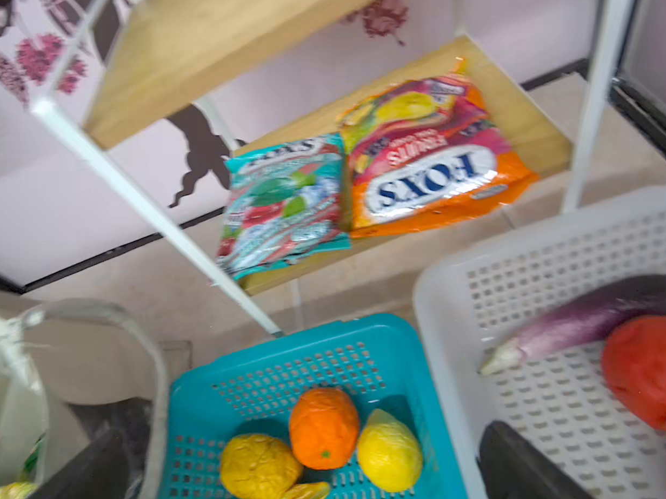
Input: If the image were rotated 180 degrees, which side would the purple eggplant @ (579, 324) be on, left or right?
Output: Left
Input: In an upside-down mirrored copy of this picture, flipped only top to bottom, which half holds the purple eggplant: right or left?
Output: Right
